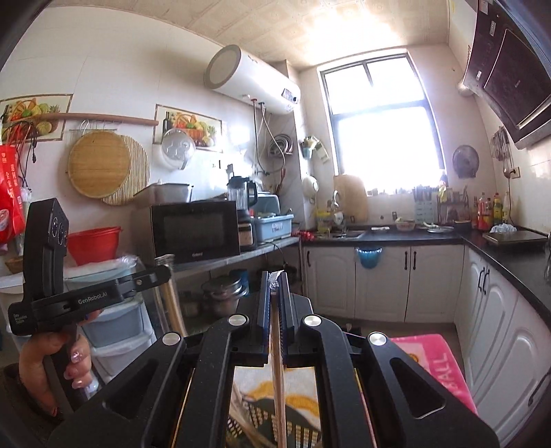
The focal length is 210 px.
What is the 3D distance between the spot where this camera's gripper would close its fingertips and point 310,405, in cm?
42.3

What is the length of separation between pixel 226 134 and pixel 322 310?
5.389 ft

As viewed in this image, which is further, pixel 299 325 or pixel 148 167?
pixel 148 167

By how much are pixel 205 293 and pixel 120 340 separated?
1.802 ft

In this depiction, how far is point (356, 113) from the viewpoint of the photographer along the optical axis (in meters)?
1.91

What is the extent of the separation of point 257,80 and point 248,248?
1.24 m

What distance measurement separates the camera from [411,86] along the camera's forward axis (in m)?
1.49

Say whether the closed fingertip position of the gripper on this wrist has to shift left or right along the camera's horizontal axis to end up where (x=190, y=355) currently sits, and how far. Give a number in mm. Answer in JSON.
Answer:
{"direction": "left", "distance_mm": 31}

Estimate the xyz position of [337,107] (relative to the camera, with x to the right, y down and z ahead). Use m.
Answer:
(0.723, -1.345, 2.031)

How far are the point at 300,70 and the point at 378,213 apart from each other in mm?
1915

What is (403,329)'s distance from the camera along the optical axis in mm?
1218

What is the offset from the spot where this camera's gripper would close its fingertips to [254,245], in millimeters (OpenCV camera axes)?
(-112, 72, 1117)

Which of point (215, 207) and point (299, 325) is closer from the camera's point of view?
point (299, 325)

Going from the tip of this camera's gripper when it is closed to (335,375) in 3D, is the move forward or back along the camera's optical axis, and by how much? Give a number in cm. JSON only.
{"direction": "back", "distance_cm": 8.1}

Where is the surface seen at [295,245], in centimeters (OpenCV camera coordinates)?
(17.6, 14.5, 167.0)

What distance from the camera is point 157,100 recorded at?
1.05 metres

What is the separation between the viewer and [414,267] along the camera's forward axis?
3.878ft

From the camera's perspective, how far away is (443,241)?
3.460 ft

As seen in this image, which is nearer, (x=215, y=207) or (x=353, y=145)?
(x=215, y=207)

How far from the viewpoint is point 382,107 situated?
173.2cm

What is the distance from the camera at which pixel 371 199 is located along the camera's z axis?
1864 mm

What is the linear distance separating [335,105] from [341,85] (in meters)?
0.30

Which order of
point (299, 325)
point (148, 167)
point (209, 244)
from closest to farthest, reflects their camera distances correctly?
point (299, 325), point (209, 244), point (148, 167)

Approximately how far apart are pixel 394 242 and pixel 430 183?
0.83 metres

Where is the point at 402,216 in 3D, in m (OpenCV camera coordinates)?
(1.169, -0.090, 1.668)

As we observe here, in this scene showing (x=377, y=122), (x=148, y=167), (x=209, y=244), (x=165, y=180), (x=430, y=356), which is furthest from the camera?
(x=377, y=122)

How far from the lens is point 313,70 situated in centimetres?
198.3
